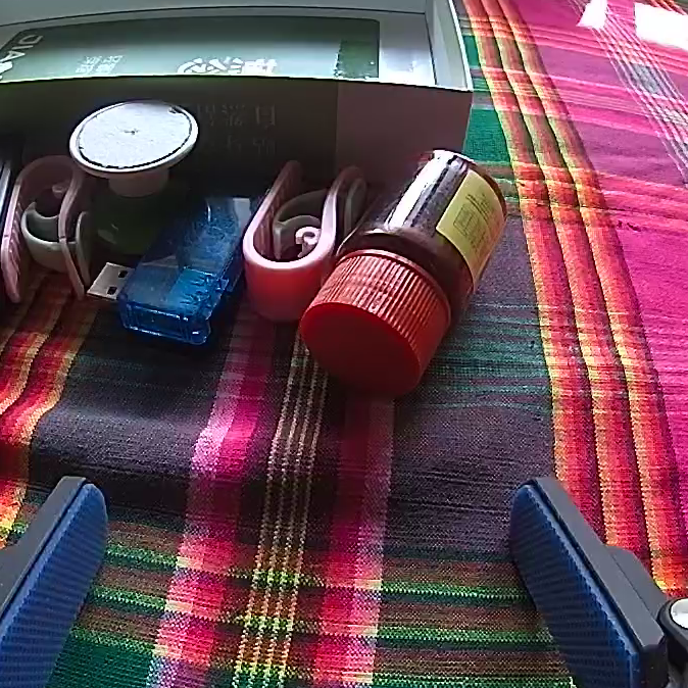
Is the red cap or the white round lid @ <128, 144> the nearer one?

The red cap.

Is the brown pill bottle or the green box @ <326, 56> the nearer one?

The brown pill bottle.

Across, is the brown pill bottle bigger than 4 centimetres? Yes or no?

No.

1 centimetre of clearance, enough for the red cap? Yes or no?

No.

